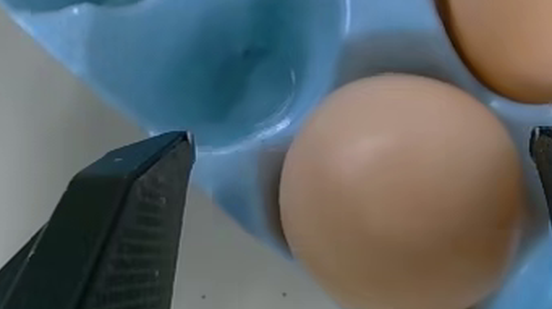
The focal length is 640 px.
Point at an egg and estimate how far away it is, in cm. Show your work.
Pixel: (400, 180)
Edges: (280, 201), (522, 201)
Apparent span = 522 − 280 = 242 px
Real span ≈ 3.6 cm
Depth = focal length × real span ÷ apparent span = 640 × 3.6 ÷ 242 = 9.5 cm
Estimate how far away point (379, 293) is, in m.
0.090
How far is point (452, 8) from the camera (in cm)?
11.4
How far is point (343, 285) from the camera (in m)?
0.092
